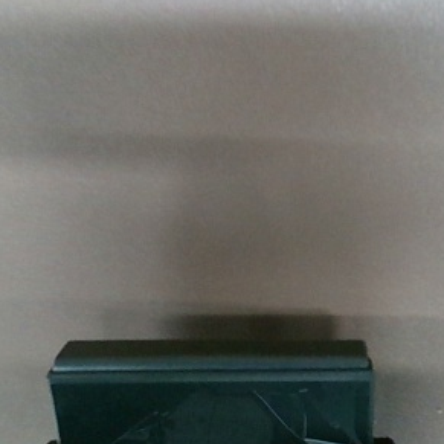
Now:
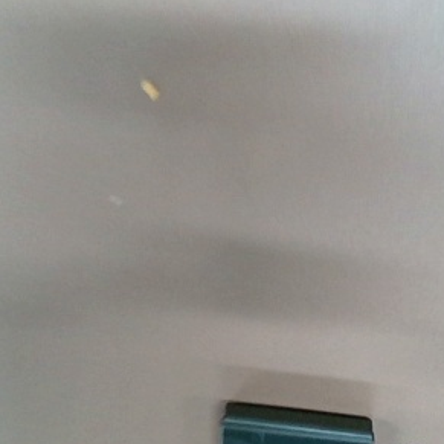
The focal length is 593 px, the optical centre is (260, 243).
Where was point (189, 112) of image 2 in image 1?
out of view
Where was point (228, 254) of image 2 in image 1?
[31, 54]
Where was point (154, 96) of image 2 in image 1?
out of view
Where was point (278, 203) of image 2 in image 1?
out of view
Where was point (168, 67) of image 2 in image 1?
out of view
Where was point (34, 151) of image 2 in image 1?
out of view
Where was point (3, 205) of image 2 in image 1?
out of view
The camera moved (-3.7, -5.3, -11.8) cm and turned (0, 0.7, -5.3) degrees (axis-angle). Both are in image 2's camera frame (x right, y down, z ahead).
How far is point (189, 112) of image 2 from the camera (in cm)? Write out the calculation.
Match in image 1: out of view, so can't triangulate
Depth by eye ≈ 23.4 cm
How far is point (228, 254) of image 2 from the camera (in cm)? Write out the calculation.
Match in image 1: (31, 54)
Lens distortion: small
With the camera's turn undone = (31, 54) rotated by (0, -0.7, 5.3) degrees = (41, 32)
Parallax in y = 32 - 254 = -222 px
Pixels from centre = 32 - 243 = -211 px
Depth = (focal length × move down - pixels from centre × move ahead) / parallax = (593 × (-5.3) - (-211) × (-11.8)) / (-222) = (-3142.9 - 2489.8) / (-222) = -5632.7 / (-222) = 25.4 cm
